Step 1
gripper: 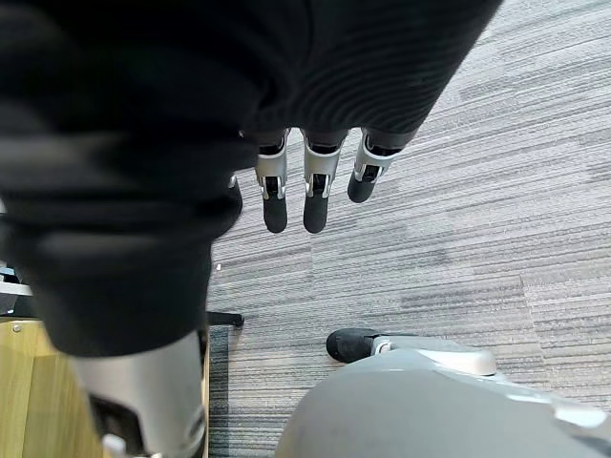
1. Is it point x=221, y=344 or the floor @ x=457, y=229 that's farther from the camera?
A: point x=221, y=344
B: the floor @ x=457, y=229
A
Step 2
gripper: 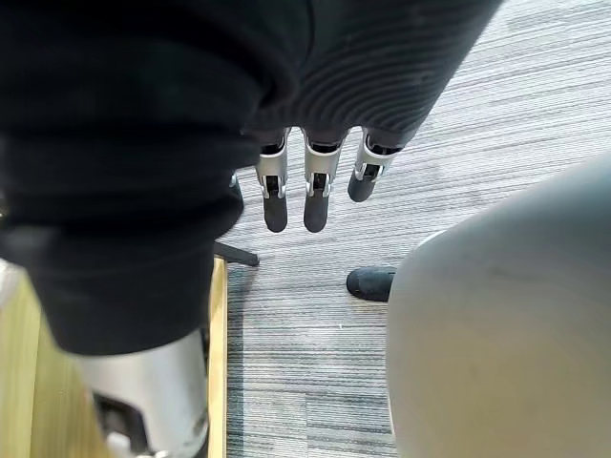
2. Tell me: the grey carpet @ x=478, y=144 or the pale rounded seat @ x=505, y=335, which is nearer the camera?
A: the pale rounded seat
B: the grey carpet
A
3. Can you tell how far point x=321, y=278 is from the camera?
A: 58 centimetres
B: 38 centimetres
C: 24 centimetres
A
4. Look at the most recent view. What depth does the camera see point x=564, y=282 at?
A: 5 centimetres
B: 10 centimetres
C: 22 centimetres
B
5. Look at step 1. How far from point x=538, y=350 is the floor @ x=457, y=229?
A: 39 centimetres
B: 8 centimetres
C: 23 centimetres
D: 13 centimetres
C
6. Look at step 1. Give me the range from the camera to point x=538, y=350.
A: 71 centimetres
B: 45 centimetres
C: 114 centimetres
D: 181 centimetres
B
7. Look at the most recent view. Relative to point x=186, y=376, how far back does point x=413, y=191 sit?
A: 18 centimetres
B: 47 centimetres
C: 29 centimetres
B
